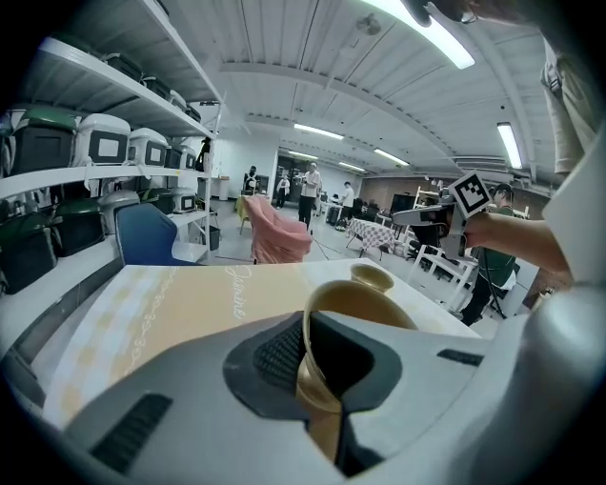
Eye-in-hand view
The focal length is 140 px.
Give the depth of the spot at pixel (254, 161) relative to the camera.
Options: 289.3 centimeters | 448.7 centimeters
448.7 centimeters
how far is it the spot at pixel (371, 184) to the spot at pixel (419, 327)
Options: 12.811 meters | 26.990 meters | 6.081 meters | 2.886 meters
6.081 meters
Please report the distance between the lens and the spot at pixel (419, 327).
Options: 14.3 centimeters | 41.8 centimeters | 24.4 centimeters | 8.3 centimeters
24.4 centimeters
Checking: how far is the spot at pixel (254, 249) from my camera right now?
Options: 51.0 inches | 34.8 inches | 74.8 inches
51.0 inches
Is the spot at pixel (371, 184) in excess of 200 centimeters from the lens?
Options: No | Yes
Yes
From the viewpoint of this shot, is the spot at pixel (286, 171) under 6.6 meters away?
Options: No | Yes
Yes
